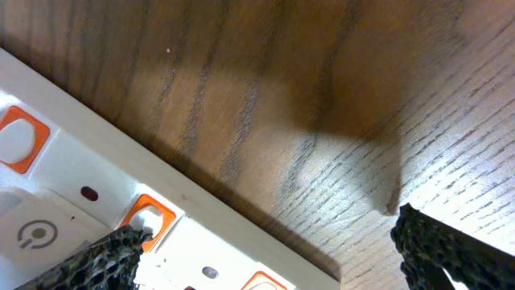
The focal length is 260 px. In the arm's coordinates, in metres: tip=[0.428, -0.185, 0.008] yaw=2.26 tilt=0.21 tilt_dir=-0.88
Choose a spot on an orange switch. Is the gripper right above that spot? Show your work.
Orange switch: at (146, 201)
Spot straight below the gripper: (263, 208)
Gap right in the picture: about -0.041 m
Gap up in the picture: about 0.012 m
Picture right, in the arm's axes = (cos(yaw), sin(yaw)) = (cos(2.26), sin(2.26)) = (-0.636, 0.772)
Picture up, in the arm's axes = (-sin(yaw), cos(yaw)) = (-0.772, -0.636)
Move = gap right * picture right + gap up * picture up = -0.041 * (-0.636, 0.772) + 0.012 * (-0.772, -0.636) = (0.017, -0.039) m
Goal = tip + move = (0.428, -0.185) + (0.017, -0.039) = (0.445, -0.224) m
Distance to move = sqrt(0.017^2 + (-0.039)^2) = 0.043 m
Lined up (within 0.02 m)? 0.043 >= 0.02, so no
